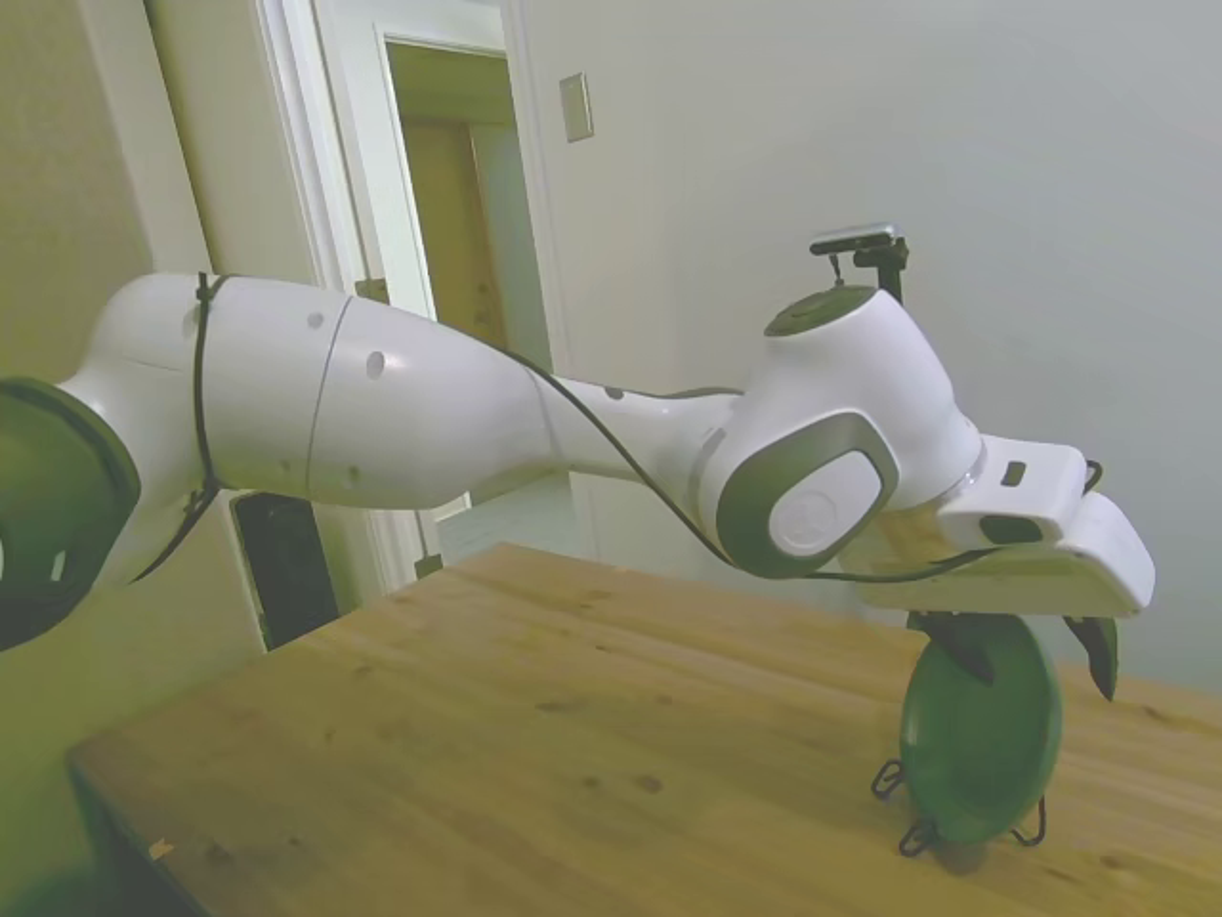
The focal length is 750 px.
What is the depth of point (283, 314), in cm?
35.4
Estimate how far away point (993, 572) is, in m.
0.488
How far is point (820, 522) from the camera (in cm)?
42.0
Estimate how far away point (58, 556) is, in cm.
29.5
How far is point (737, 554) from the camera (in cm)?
43.1
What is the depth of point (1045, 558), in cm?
45.8
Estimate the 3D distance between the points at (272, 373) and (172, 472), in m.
0.067
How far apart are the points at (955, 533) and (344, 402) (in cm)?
35.4
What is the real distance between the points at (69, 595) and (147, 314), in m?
0.125
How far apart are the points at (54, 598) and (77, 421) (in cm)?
7.2
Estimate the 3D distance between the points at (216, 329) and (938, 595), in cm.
47.9
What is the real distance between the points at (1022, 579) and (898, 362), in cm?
17.3
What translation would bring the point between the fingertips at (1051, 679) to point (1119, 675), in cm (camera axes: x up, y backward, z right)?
1.5, 4.2, 2.2
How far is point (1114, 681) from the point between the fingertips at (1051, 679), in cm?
5.5
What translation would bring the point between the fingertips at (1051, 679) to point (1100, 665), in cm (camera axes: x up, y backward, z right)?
2.5, 5.6, 0.0
